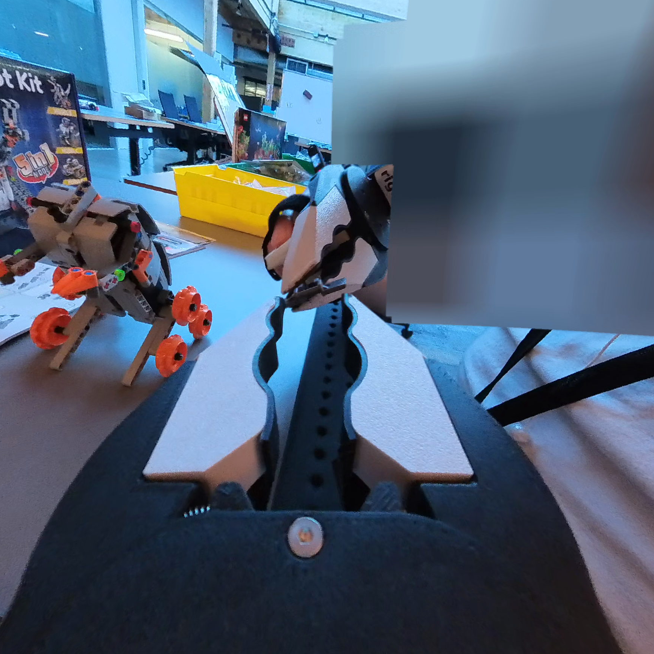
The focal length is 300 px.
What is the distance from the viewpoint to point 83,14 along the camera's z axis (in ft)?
13.98

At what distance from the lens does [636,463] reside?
0.16 metres

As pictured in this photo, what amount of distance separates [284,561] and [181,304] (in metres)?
0.26

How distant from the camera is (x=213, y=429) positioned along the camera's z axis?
72 millimetres

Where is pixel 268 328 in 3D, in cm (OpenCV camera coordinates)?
(-2.2, 0.1, 10.9)

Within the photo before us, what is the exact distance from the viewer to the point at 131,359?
0.946ft

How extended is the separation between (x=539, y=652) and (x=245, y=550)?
42 millimetres

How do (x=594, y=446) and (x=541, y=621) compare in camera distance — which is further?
(x=594, y=446)

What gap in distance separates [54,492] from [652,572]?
32.1 centimetres

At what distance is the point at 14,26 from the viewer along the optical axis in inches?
140.08

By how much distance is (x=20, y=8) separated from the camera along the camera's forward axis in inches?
140.17

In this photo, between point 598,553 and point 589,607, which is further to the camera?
point 598,553

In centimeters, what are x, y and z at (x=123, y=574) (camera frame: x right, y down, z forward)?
(-3.1, 3.8, 4.5)

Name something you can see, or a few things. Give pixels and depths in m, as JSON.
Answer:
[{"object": "grey table", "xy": [227, 277], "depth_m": 0.483}, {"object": "yellow bin", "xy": [227, 199], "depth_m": 0.653}]

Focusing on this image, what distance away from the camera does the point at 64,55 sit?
4168 millimetres

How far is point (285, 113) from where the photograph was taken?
3590mm

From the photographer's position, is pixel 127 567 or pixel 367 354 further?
pixel 367 354

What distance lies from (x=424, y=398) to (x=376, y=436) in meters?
0.02
